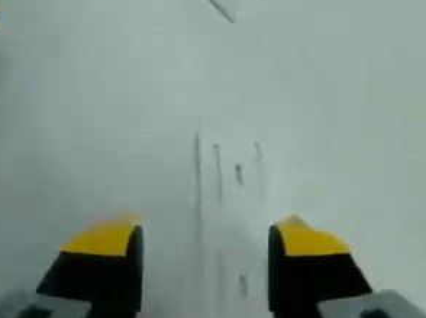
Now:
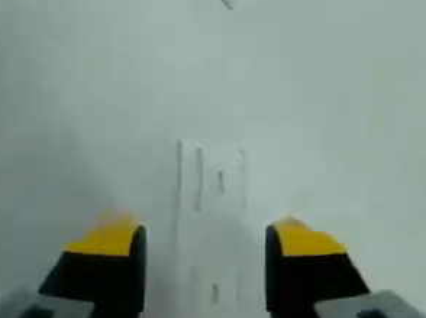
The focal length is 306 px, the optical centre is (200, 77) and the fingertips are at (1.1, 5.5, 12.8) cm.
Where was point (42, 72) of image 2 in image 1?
[55, 79]
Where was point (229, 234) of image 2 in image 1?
[250, 227]
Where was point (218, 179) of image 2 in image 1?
[236, 173]
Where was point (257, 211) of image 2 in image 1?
[274, 206]
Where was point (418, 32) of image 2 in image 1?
[404, 34]
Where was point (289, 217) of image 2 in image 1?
[291, 217]
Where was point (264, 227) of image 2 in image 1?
[267, 227]
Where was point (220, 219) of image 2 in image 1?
[240, 212]
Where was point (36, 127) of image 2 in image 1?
[50, 128]
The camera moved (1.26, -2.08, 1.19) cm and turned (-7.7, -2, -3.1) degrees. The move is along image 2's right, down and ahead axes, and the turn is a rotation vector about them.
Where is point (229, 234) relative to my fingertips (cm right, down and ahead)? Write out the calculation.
Match in image 1: (250, 227)
Lens distortion: large, but it mostly cancels out here
With the camera's turn undone = (250, 227) rotated by (7.7, 2, 3.1) degrees = (251, 182)
Shift in y = 182 − 234 = -52 px
Pixels from centre = 182 − 77 = 105 px
Depth = (focal length × move down − pixels from centre × move ahead) ÷ shift = (306 × (-2.08) − 105 × 1.19) ÷ (-52) = (-636.48 − 124.95) ÷ (-52) = -761.43 ÷ (-52) = 14.6 cm
Right of the camera ≈ 1.5 cm
Down from the camera ≈ 8.3 cm
Offset = (right, down, depth) − fingertips = (1.5, 8.3, 14.6) − (1.1, 5.5, 12.8) = (0.4, 2.8, 1.8) cm
Between the fingers? no
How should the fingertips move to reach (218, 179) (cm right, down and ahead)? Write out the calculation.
Match in image 1: (236, 173)
Lens distortion: small
With the camera's turn undone = (236, 173) rotated by (7.7, 2, 3.1) degrees = (242, 132)
Shift in y = 132 − 179 = -47 px
Pixels from centre = 132 − 77 = 55 px
Depth = (focal length × move down − pixels from centre × move ahead) ÷ shift = (306 × (-2.08) − 55 × 1.19) ÷ (-47) = (-636.48 − 65.45) ÷ (-47) = -701.93 ÷ (-47) = 14.9 cm
Right of the camera ≈ 0.9 cm
Down from the camera ≈ 5.2 cm
Offset = (right, down, depth) − fingertips = (0.9, 5.2, 14.9) − (1.1, 5.5, 12.8) = (-0.2, -0.3, 2.1) cm
Between the fingers? no
